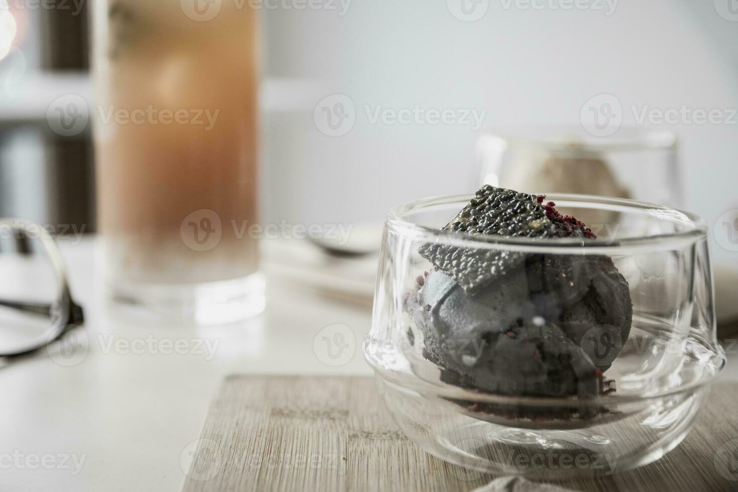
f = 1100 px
[INFO] Euclidean distance the glass bowl rim seen at (547, 244) to the black sesame ice cream scoop seen at (519, 305): 1.9 cm.
[INFO] gripper opening for the glass bowl seen at (549, 377): 10.5 cm.
[INFO] object width the black sesame ice cream scoop seen at (519, 305): 6.3 cm.
[INFO] physical length of the glass bowl rim seen at (547, 244): 9.3 cm.
[INFO] the glass bowl rim seen at (547, 244) depth value: 30.2 cm.
